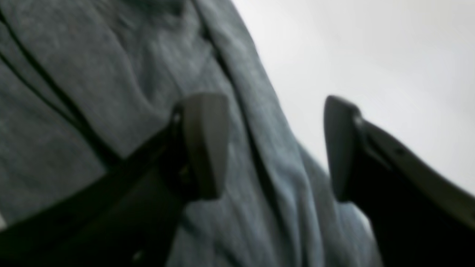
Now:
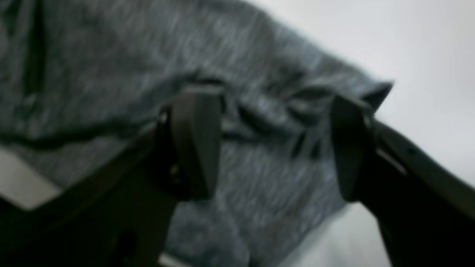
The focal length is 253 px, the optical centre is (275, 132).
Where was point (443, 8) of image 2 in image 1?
[448, 168]
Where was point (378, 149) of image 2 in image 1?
on the gripper
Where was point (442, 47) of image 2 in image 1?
hidden
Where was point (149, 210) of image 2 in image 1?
on the gripper
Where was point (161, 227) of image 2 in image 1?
on the gripper
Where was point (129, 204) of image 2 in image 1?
on the gripper
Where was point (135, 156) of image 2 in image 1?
on the gripper
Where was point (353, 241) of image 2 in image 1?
out of view
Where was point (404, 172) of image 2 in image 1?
on the gripper
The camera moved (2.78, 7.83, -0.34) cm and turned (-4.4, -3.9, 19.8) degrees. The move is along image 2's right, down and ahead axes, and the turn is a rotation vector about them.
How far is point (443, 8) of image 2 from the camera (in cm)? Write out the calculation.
In image 1: (448, 168)
Lens distortion: small
Corrected for the turn = (448, 168) rotated by (4.4, 3.9, -19.8) degrees = (473, 83)
Disparity in y = 83 - 8 = 75 px
Pixels from centre = 83 - 132 = -49 px
Depth = (focal length * move down - pixels from centre * move ahead) / disparity = (253 * 7.83 - (-49) * (-0.34)) / 75 = (1980.99 - 16.66) / 75 = 1964.33 / 75 = 26.2 cm
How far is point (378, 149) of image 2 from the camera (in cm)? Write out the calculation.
In image 1: it moves with the camera, so can't triangulate
Estimated depth ~ 7.8 cm
